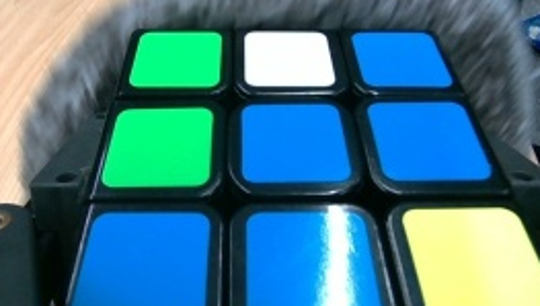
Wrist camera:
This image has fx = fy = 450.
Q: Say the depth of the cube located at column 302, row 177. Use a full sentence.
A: From where the picture was taken, the cube located at column 302, row 177 is about 0.073 metres away.
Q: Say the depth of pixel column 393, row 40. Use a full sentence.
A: From where the picture was taken, pixel column 393, row 40 is about 0.098 metres away.
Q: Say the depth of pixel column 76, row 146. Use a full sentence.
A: From where the picture was taken, pixel column 76, row 146 is about 0.086 metres away.
